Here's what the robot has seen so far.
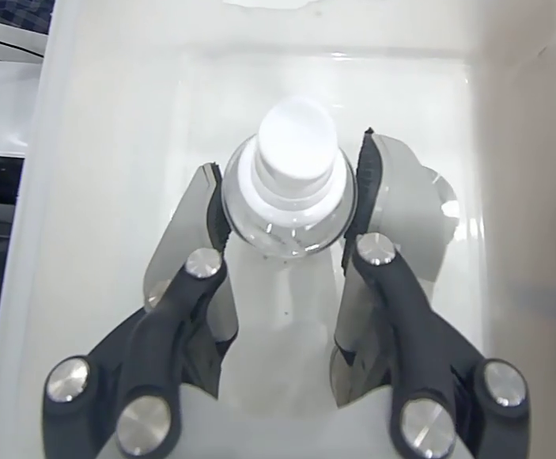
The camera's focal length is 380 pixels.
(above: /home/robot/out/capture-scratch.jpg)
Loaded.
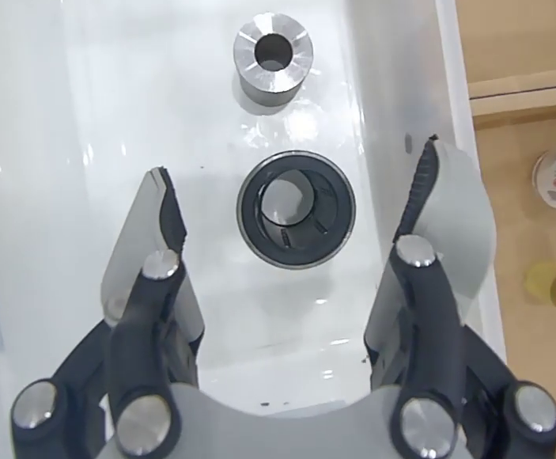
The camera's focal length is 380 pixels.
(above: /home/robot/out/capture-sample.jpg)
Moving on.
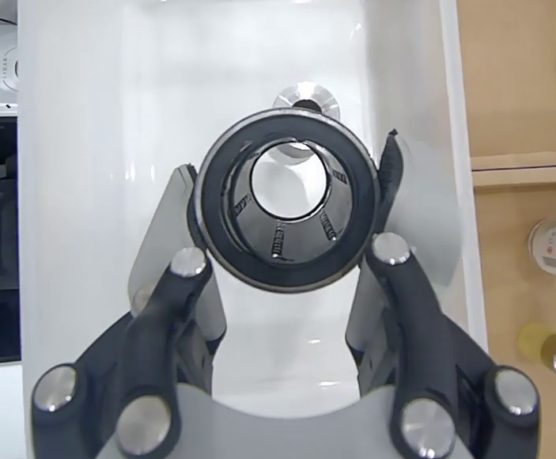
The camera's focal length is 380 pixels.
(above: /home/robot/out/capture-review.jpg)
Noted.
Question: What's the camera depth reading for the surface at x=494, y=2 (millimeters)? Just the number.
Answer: 242

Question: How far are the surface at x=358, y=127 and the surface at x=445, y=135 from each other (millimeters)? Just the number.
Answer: 93

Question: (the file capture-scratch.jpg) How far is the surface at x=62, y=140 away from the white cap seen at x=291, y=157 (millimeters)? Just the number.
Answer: 80

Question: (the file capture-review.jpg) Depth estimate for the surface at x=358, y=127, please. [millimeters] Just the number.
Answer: 253

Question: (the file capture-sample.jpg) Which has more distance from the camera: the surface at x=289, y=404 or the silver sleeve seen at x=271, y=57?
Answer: surface at x=289, y=404

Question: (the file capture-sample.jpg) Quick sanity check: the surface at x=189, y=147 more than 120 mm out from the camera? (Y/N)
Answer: Y.

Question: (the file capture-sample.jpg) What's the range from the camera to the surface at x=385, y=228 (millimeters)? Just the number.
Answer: 236

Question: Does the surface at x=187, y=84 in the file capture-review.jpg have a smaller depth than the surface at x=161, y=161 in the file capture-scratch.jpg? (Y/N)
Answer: N.

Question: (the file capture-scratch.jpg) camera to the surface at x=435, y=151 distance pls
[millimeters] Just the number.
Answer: 200

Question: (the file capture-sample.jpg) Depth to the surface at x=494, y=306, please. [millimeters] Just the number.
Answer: 145

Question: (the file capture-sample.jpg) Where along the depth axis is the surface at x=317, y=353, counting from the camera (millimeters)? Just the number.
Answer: 253

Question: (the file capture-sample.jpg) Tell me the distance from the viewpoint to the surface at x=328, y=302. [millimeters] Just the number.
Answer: 247

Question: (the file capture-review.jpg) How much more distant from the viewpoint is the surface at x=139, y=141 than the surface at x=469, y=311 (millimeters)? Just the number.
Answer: 85

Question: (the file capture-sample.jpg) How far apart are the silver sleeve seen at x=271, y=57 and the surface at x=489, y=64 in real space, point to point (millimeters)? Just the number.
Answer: 145

